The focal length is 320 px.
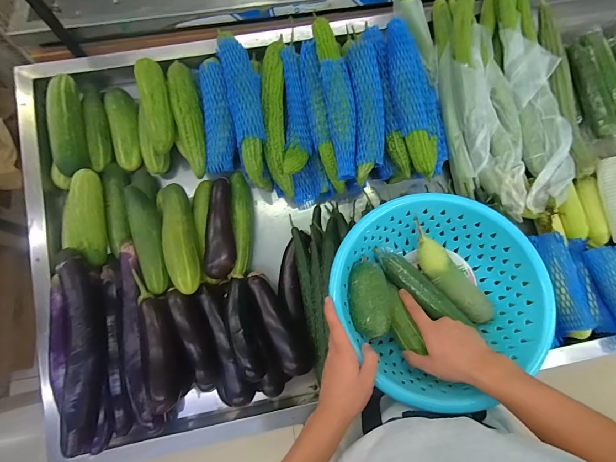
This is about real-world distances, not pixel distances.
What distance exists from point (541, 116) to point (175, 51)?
33.79 inches

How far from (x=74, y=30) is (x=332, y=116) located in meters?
0.600

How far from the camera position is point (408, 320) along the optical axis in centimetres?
50.8

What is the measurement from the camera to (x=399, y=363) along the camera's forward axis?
518 millimetres

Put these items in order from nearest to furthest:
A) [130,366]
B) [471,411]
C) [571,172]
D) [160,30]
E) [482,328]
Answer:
1. [471,411]
2. [482,328]
3. [130,366]
4. [571,172]
5. [160,30]

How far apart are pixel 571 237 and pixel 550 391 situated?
1.684 feet

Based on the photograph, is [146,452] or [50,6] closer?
[50,6]

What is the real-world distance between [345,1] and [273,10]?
17.7 centimetres

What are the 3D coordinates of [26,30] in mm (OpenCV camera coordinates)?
(-638, -458, 772)

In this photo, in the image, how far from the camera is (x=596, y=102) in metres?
0.699

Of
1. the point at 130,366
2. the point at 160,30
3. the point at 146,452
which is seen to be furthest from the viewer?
the point at 146,452

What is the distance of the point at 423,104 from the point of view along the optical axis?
62.8 centimetres

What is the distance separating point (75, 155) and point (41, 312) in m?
0.318

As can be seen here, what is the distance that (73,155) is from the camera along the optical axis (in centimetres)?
68.5

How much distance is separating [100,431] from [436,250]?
0.700 m

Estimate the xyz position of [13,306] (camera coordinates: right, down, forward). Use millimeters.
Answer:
(-1166, 302, 1338)

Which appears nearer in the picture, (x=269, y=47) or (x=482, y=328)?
(x=482, y=328)

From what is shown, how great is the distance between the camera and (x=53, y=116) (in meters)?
0.668

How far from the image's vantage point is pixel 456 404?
1.399 ft

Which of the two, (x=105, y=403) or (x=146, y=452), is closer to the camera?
(x=105, y=403)

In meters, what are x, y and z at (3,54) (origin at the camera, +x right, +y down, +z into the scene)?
(-1.225, -0.710, 1.370)

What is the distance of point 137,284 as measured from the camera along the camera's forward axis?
631 mm

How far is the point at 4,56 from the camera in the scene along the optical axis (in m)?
1.376
